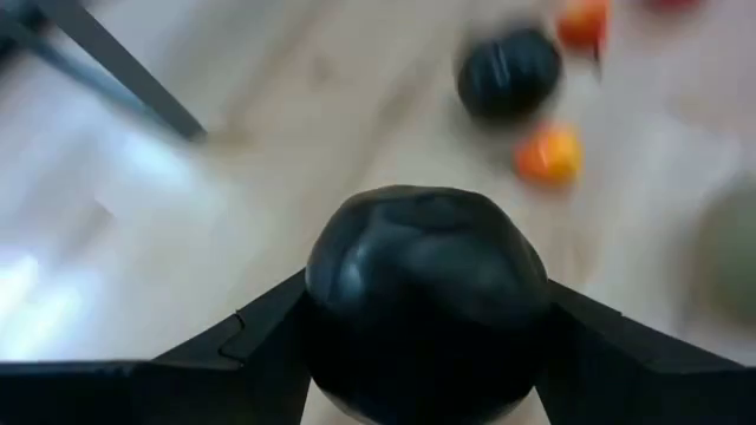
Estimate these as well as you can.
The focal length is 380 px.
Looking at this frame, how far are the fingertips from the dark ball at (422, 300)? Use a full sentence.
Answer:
The gap from the gripper tips to the dark ball at (422, 300) is around 0.038 m.
